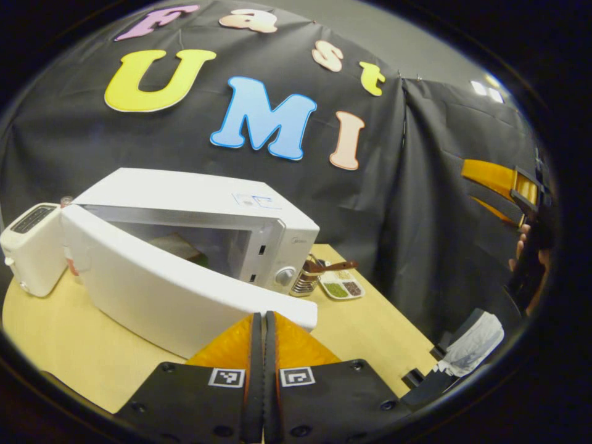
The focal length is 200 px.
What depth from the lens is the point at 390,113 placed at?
89.0 cm

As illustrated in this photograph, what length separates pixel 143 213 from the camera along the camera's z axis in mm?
227

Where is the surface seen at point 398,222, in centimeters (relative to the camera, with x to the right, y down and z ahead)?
(53.1, 0.3, 91.9)

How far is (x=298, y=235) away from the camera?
35.4cm

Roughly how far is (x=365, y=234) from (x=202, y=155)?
86.1cm

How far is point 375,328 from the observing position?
480mm

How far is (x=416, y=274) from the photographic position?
2.946 feet

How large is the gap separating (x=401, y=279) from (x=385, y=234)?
0.960ft

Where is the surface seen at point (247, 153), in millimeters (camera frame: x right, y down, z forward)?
(-164, -280, 647)

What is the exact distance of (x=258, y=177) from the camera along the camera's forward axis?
2.325 feet

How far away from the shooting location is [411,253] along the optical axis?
894 mm

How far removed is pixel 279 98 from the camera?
0.604 meters

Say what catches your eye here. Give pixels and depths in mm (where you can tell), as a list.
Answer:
- wire holder [304,281]
- white microwave [213,204]: 314 mm
- white toaster [31,247]
- sectioned dish [341,287]: 624 mm

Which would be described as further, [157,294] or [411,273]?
[411,273]

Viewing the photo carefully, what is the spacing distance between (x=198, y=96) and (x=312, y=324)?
2.345ft

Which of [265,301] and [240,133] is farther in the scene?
[240,133]

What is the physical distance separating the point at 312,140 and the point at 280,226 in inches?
22.45

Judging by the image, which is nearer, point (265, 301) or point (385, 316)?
point (265, 301)
